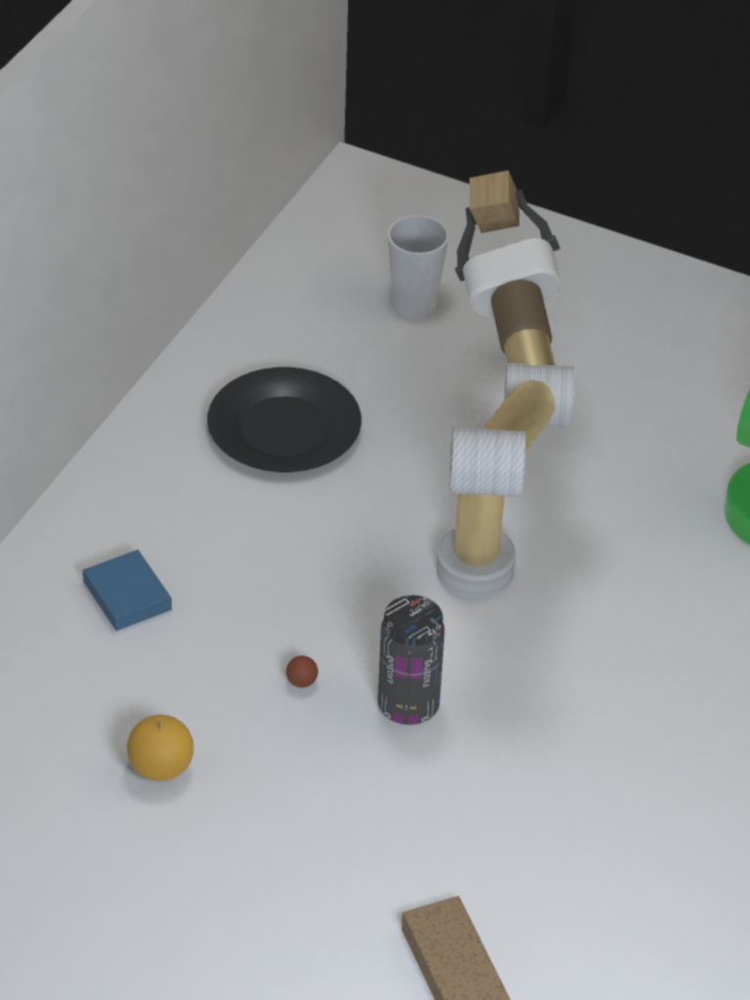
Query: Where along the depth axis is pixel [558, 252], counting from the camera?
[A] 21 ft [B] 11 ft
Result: B
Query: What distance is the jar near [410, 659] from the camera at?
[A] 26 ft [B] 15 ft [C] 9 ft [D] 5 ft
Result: C
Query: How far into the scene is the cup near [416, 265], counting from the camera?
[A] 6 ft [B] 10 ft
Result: B
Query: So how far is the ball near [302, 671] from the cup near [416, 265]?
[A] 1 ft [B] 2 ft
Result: B
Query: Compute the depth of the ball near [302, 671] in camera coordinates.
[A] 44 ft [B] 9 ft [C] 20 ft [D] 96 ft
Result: B
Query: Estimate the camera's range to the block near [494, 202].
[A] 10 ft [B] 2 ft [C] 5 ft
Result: A
